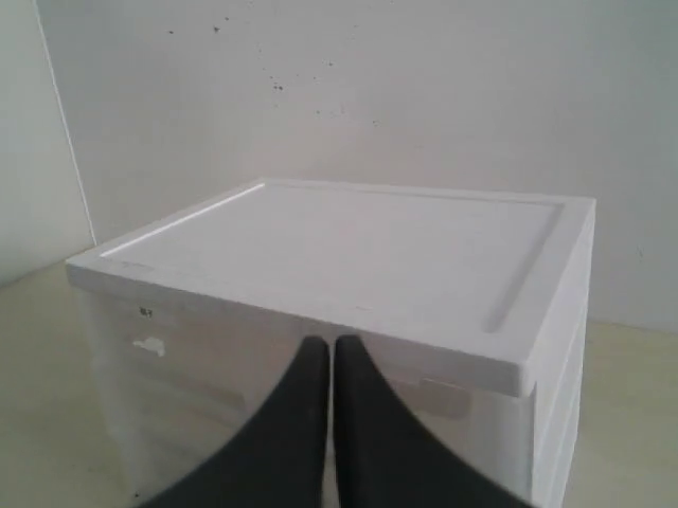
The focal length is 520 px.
What's the range from the camera to the point at 357,293?
[A] 5.8 inches [B] 12.6 inches [C] 3.9 inches [D] 8.5 inches
Answer: B
Now find how far the point at 536,322 is from the point at 608,223.
[A] 17.0 inches [B] 30.8 inches
Answer: A
From the camera, how far is the point at 298,295?
[A] 18.9 inches [B] 12.6 inches
Answer: B
From the camera's viewpoint, is the point at 228,33 closer in than the point at 536,322?
[A] Yes [B] No
Answer: B
If you stretched a string from the point at 368,96 straight to the point at 668,295, how long would it be?
[A] 26.1 inches [B] 17.7 inches [C] 38.4 inches
Answer: B
The point at 668,295 is how far from the camera?
[A] 24.9 inches [B] 39.1 inches
Answer: A
Checking: how far is the point at 608,223 from my camera right now?
[A] 46.3 inches [B] 24.9 inches [C] 13.4 inches
Answer: B
